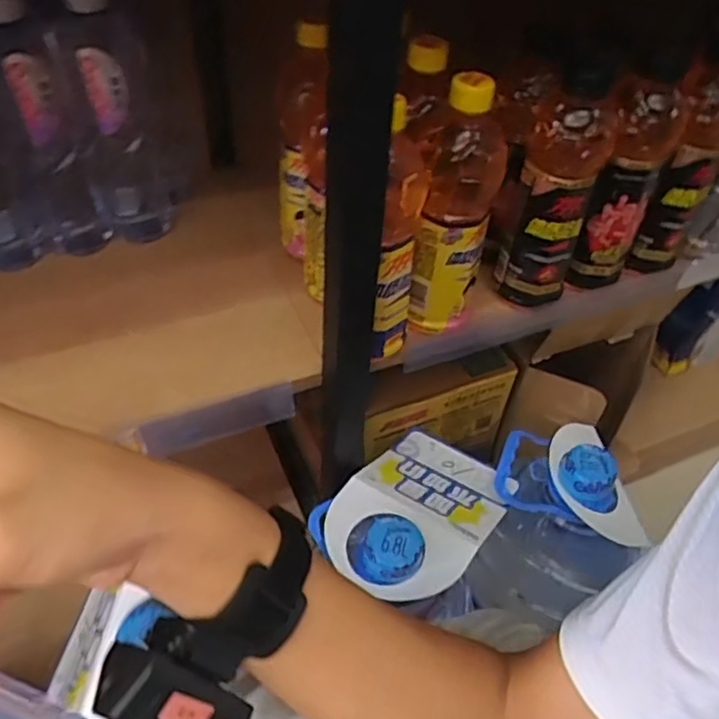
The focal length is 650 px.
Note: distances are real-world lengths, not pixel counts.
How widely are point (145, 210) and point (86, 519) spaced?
521mm

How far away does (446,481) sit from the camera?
64.4 centimetres

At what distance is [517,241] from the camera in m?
0.573

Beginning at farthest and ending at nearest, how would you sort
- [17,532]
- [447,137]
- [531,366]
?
1. [531,366]
2. [447,137]
3. [17,532]

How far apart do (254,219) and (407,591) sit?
421mm

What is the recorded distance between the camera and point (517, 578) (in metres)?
0.638

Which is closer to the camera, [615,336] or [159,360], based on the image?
[159,360]

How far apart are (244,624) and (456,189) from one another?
1.135 ft

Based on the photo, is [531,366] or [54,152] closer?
[54,152]

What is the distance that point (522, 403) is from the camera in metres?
0.770

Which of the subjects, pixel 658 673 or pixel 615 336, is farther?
pixel 615 336

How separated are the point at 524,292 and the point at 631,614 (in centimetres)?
35.6

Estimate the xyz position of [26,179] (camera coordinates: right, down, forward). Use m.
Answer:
(-0.301, -0.163, 0.585)

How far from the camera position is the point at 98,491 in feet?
0.776

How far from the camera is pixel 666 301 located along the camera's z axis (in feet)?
2.376

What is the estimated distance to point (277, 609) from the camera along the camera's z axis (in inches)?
11.28

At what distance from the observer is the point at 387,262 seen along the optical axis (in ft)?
1.602

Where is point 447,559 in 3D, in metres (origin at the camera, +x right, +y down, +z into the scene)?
(0.076, 0.172, 0.558)

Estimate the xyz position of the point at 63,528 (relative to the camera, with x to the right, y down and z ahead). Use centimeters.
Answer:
(-10.1, 5.8, 22.1)

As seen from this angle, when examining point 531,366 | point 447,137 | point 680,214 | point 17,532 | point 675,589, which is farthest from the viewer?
point 531,366

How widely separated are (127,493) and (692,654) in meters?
0.258

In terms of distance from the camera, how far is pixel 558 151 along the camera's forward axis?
1.671 ft

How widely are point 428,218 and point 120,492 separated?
0.346 metres
